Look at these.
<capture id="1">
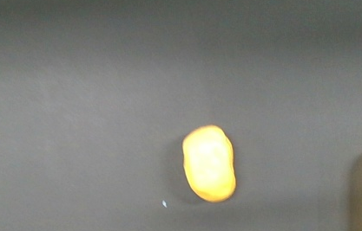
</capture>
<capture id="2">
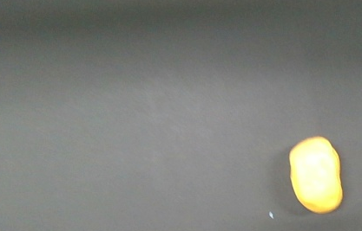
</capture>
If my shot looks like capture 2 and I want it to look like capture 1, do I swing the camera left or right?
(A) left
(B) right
(B)
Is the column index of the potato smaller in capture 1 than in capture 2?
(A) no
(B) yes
(B)
